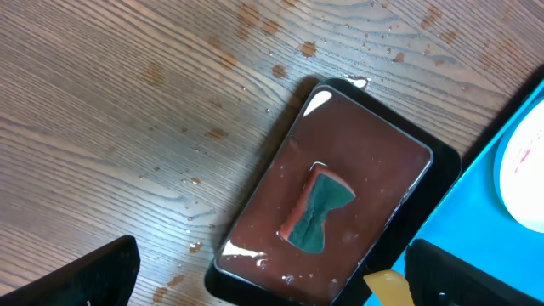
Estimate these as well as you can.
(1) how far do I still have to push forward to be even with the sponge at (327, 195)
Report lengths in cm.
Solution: 20 cm
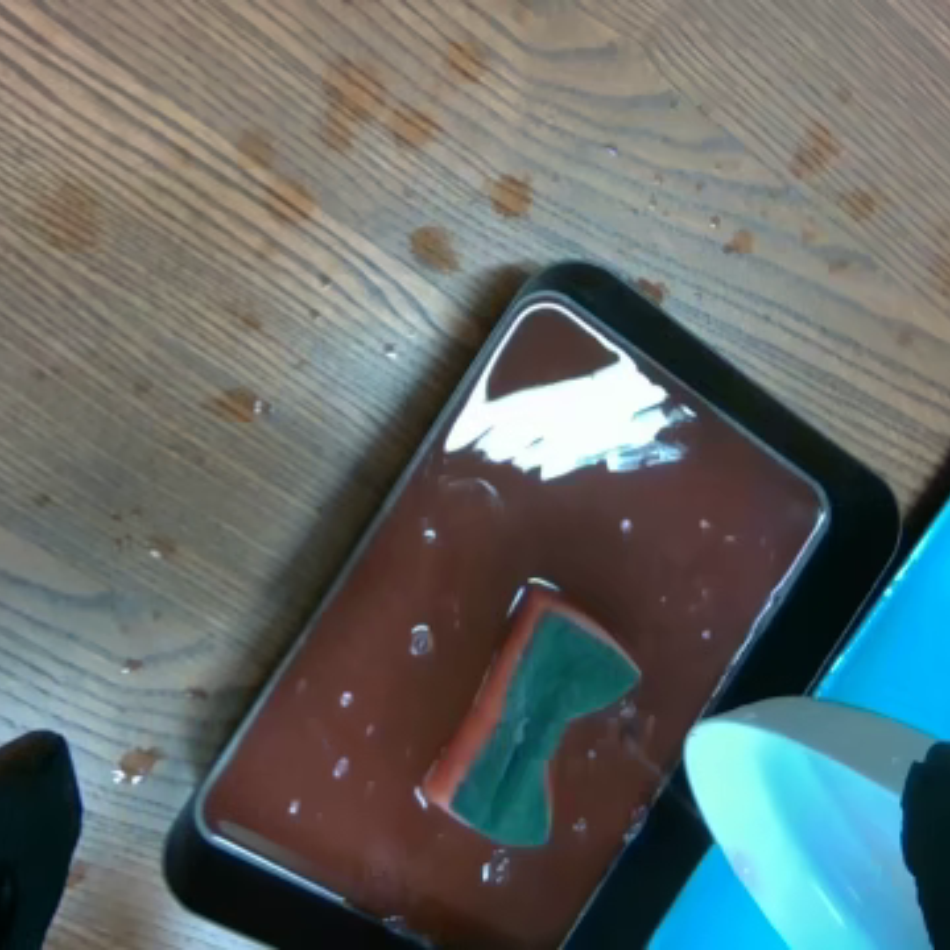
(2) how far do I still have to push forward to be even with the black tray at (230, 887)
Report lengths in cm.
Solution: 15 cm
